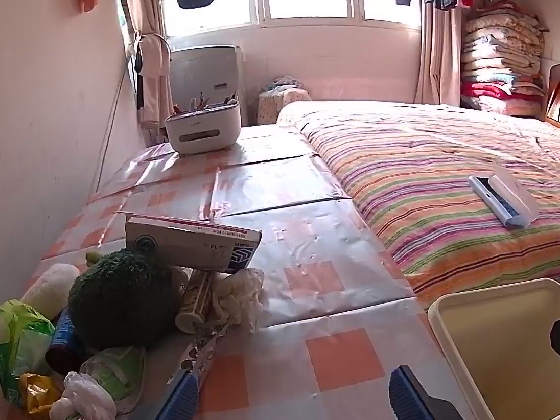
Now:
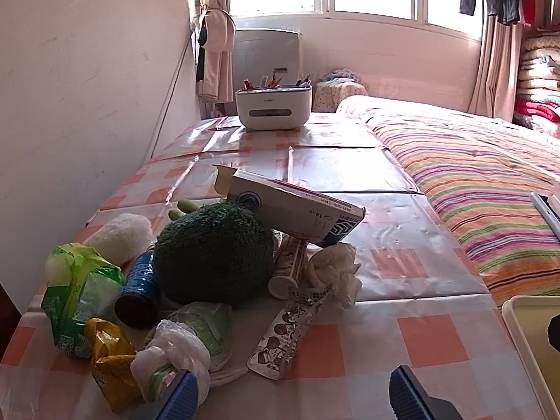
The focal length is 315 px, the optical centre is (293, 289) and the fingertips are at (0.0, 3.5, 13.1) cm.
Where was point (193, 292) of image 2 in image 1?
[107, 339]
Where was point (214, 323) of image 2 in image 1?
[120, 369]
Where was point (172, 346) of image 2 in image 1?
[77, 396]
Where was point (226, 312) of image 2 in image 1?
[137, 354]
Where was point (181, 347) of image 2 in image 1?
[84, 397]
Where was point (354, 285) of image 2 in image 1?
[255, 312]
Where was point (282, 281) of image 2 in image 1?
[186, 318]
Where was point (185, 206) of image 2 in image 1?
[93, 256]
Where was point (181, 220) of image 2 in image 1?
[84, 274]
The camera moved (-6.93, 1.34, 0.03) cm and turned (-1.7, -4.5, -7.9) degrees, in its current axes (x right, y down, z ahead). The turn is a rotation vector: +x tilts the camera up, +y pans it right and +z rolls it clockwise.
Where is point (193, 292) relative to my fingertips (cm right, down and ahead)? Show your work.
Same point in image 1: (107, 339)
Lens distortion: too large to triangulate
Depth by eye: about 25.4 cm
Right of the camera: about -8.4 cm
Down from the camera: about 0.3 cm
Offset = (right, down, depth) - fingertips = (-8.4, 0.3, 25.4) - (0.0, 3.5, 13.1) = (-8.4, -3.2, 12.3) cm
If I closed now, would that point be between the fingertips? no
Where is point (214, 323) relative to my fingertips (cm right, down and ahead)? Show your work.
Same point in image 1: (120, 369)
Lens distortion: too large to triangulate
Depth by eye: about 23.4 cm
Right of the camera: about -6.1 cm
Down from the camera: about 2.6 cm
Offset = (right, down, depth) - fingertips = (-6.1, 2.6, 23.4) - (0.0, 3.5, 13.1) = (-6.1, -0.9, 10.3) cm
If I closed now, would that point be between the fingertips? no
